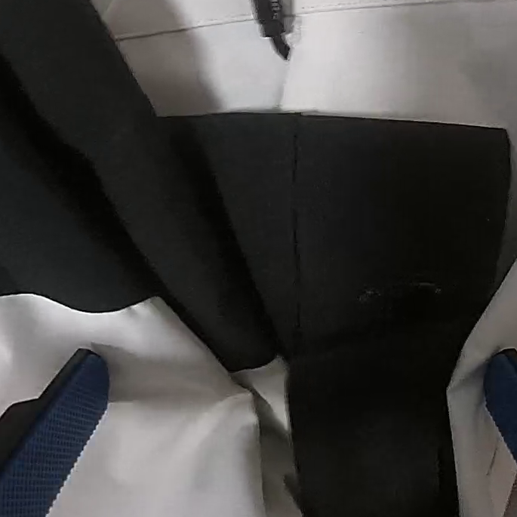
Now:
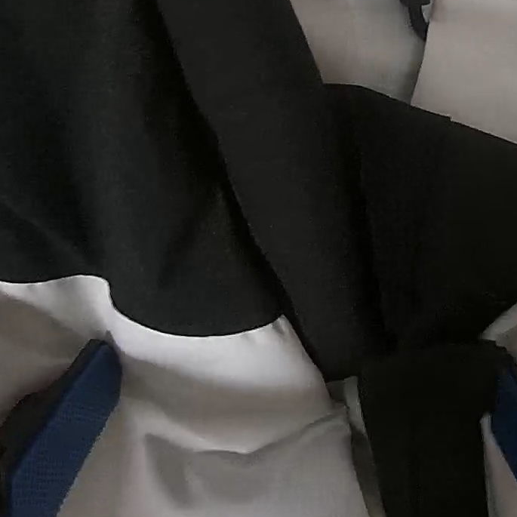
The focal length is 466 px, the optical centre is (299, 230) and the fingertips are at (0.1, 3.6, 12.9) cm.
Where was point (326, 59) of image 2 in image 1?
[207, 95]
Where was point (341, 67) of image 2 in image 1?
[220, 99]
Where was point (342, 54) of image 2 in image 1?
[221, 89]
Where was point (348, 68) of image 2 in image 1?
[226, 98]
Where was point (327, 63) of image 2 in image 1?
[206, 98]
